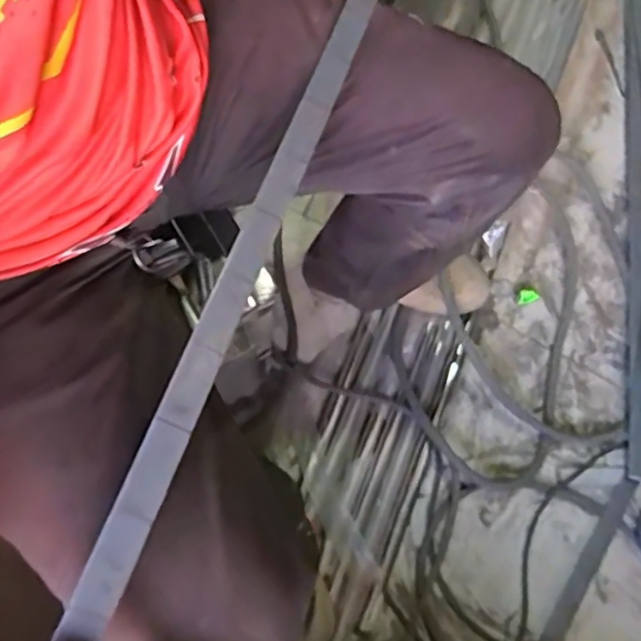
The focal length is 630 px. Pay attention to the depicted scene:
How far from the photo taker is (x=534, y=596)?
87.5 centimetres

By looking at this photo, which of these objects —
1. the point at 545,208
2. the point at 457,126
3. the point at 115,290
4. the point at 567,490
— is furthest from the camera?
the point at 545,208

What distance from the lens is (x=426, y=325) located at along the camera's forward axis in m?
0.936

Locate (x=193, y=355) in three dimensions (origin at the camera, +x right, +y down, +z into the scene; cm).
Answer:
(-7.7, 2.0, 37.9)

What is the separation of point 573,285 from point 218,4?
2.422 ft

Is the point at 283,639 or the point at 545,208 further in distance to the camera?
the point at 545,208

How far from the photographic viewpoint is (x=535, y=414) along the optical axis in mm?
945

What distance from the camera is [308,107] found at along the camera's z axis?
17.62 inches

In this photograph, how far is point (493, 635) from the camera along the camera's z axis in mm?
861

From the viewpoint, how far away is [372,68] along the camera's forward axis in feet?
1.562

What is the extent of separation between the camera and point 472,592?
0.872 m

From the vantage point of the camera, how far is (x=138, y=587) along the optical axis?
0.371 metres

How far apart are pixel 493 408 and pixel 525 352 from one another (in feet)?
0.326

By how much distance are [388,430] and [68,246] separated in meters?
0.600

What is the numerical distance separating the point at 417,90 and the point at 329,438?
536 mm

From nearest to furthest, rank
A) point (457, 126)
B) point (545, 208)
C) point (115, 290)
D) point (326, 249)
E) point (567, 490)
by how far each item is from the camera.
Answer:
point (115, 290) < point (457, 126) < point (326, 249) < point (567, 490) < point (545, 208)

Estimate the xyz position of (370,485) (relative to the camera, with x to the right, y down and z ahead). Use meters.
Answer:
(0.066, 0.219, 0.882)

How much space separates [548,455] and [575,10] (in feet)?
2.644

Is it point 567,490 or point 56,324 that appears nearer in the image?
point 56,324

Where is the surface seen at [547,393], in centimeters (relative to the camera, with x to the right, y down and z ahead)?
(33.0, 10.3, 95.1)

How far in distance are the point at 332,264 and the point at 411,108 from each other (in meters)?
0.354

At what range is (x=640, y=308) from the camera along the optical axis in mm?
982
